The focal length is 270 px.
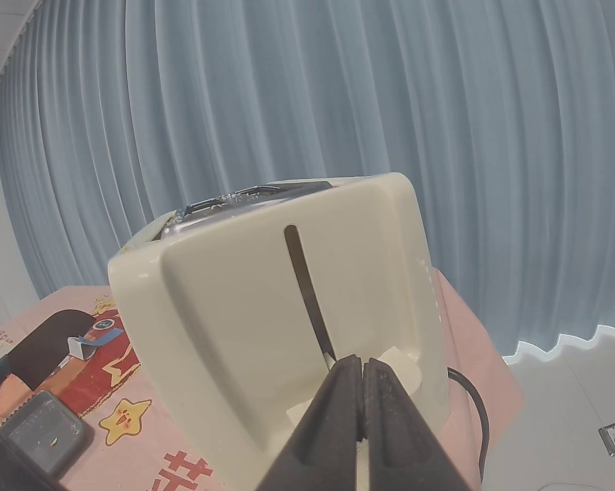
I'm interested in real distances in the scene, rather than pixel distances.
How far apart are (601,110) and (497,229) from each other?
0.548 meters

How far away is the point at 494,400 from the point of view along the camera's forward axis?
0.815 feet

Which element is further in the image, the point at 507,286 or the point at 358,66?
the point at 507,286

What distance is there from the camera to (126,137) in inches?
41.60

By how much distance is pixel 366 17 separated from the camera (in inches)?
23.94

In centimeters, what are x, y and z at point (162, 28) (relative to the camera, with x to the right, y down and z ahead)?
(-63.7, -85.0, 84.0)

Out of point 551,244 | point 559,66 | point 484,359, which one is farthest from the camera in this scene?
point 551,244

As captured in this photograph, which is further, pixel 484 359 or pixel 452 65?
pixel 452 65

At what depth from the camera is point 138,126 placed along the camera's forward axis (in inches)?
39.79

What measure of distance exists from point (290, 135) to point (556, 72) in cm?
86.4

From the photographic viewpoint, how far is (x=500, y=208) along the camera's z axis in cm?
69.8

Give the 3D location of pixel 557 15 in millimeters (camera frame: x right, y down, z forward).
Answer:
(708, -700, 387)

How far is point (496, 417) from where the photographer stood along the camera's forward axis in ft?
0.794

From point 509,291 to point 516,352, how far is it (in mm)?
340

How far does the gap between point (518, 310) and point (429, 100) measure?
83.9 centimetres

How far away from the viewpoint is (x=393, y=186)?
9.5 cm

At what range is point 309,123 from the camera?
0.785 meters

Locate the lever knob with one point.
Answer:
[400, 367]
